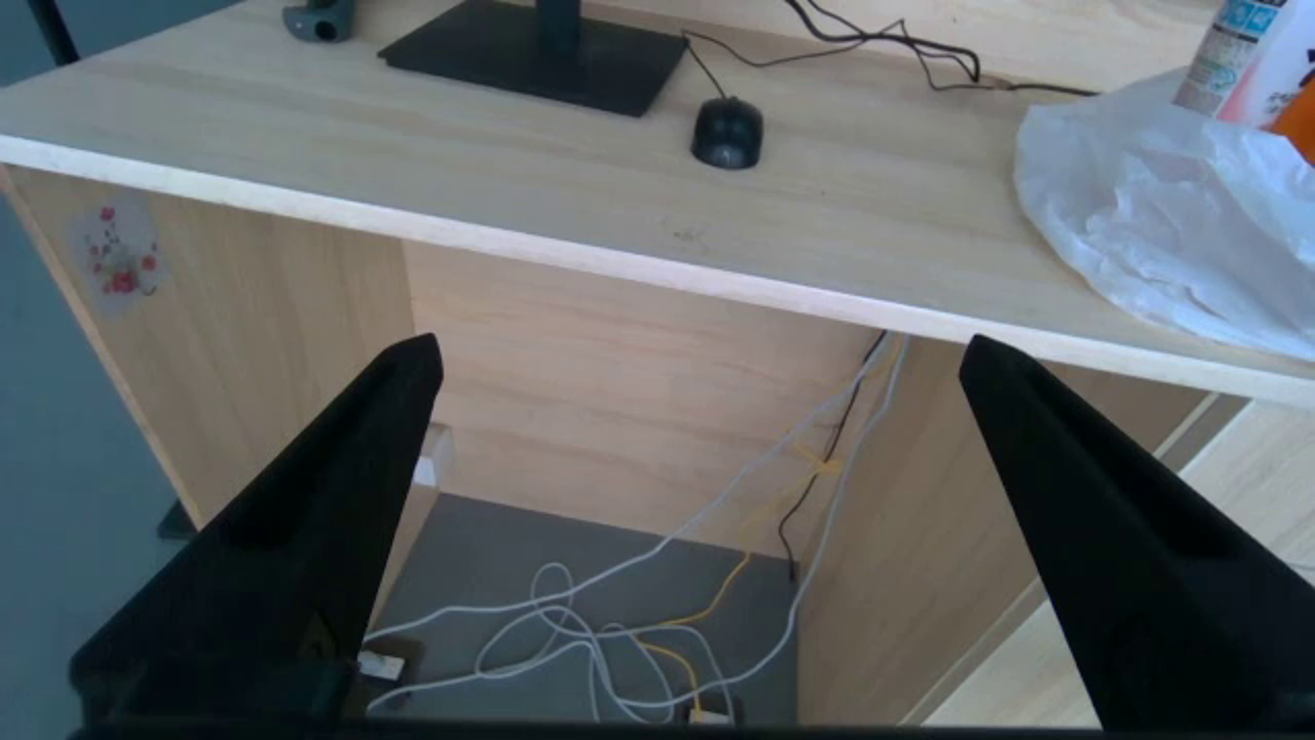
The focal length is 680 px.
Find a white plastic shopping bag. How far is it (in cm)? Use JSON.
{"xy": [1166, 194], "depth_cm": 39.0}
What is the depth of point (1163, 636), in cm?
8.2
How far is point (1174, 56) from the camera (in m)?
0.713
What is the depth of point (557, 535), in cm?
128.0
